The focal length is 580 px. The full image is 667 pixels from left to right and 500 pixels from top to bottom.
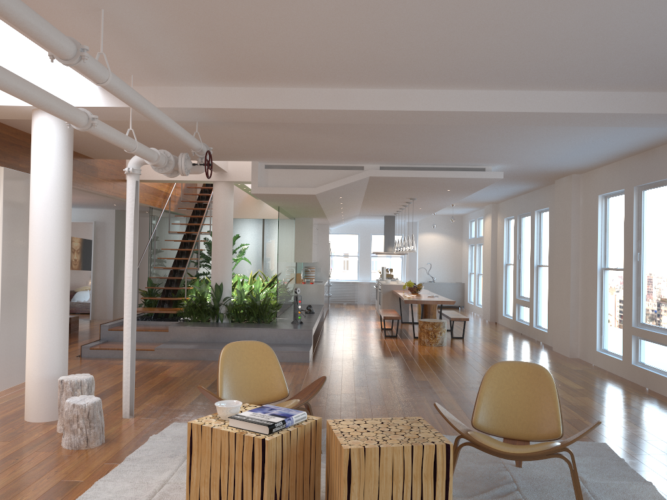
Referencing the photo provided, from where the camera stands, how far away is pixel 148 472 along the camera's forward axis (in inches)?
147

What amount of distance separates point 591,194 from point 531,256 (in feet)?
8.97

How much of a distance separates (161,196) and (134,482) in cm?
790

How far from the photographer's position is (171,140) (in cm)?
652

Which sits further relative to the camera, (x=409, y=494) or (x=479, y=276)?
(x=479, y=276)

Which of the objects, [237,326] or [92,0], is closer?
[92,0]

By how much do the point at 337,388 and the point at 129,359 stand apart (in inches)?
88.8

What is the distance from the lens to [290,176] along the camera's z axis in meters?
7.99

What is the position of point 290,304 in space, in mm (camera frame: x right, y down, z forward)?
(-902, 1132, 12022)

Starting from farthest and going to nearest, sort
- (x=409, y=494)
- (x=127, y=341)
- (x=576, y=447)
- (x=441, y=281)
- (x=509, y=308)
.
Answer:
(x=441, y=281)
(x=509, y=308)
(x=127, y=341)
(x=576, y=447)
(x=409, y=494)

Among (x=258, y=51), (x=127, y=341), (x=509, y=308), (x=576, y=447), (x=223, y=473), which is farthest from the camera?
(x=509, y=308)

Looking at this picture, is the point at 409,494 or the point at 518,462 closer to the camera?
the point at 409,494

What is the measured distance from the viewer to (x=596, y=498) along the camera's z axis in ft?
11.3

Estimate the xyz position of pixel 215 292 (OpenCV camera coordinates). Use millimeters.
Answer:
(-1812, 658, 8903)

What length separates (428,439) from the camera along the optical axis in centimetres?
289

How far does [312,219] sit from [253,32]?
361 inches

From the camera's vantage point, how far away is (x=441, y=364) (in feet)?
25.6

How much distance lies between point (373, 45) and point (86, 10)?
172cm

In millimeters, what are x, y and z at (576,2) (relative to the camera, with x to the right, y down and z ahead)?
(1289, -1313, 3061)

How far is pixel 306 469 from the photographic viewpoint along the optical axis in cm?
312

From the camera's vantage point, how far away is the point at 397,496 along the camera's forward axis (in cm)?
277

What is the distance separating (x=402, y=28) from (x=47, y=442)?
385cm

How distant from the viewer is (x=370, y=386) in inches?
251
